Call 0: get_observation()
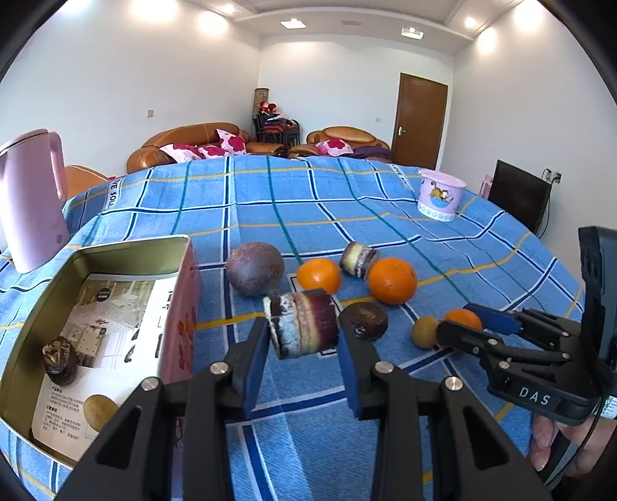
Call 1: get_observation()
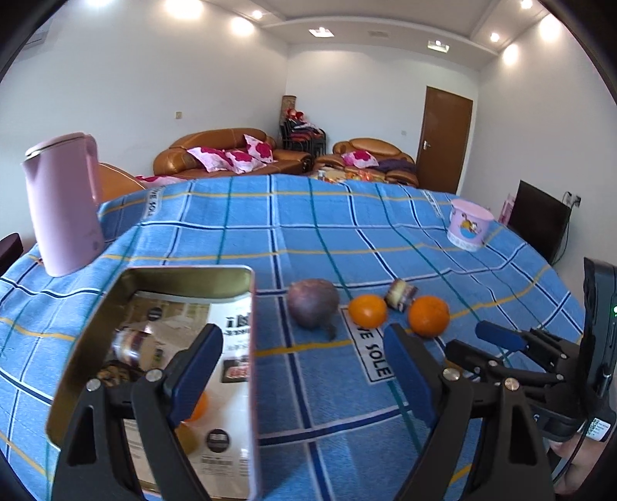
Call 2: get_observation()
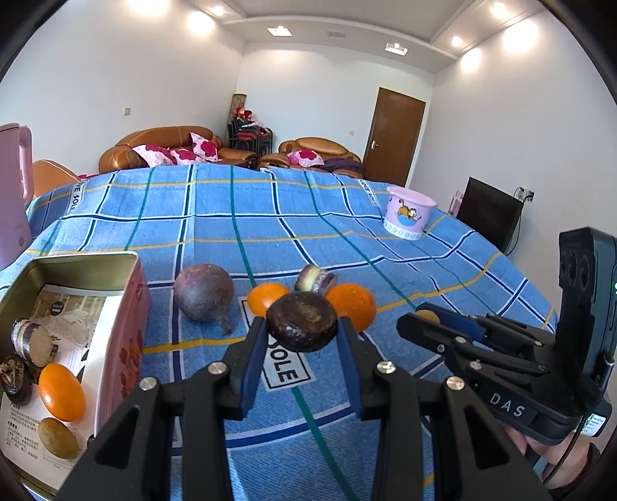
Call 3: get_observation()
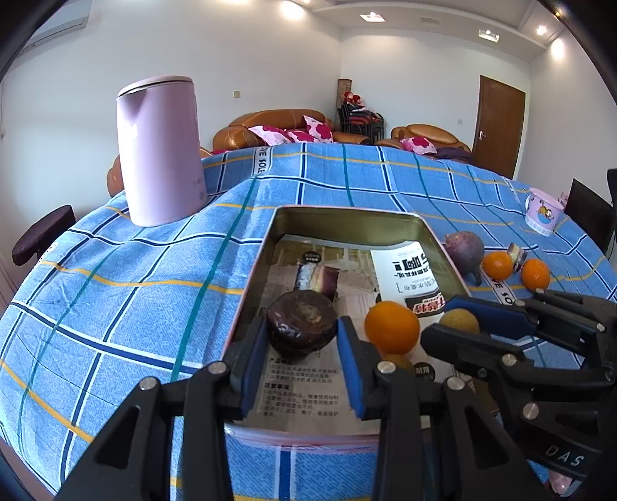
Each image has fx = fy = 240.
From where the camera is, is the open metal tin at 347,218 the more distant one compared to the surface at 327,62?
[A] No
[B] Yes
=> A
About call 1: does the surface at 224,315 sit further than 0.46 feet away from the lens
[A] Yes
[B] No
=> A
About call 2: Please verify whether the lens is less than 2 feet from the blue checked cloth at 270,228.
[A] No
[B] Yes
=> B
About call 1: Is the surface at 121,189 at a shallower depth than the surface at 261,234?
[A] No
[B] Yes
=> A
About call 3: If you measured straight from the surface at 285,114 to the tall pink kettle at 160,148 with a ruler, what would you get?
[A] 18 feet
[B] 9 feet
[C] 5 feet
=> B
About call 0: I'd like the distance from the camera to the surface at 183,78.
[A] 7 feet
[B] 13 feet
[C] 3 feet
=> A
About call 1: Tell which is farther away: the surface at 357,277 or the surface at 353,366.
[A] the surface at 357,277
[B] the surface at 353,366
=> A
